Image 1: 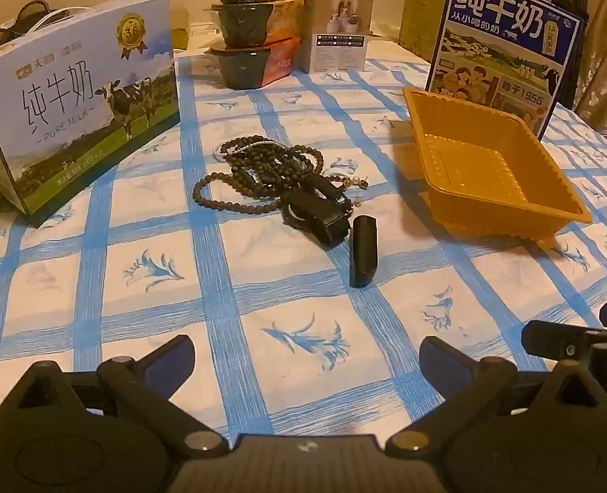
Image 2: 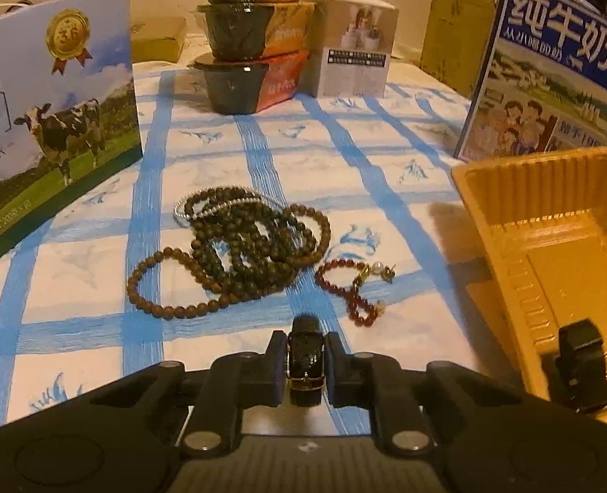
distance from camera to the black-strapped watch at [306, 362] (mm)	127
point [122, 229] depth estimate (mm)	274
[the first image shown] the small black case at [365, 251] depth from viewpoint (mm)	302
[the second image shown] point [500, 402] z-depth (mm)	70
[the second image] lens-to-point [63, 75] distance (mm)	227
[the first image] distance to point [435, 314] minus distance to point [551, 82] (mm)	-141
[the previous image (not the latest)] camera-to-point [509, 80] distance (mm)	454
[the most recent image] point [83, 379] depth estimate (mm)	174
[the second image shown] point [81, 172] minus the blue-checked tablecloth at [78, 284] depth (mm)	67
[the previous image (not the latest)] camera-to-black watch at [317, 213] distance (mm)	319
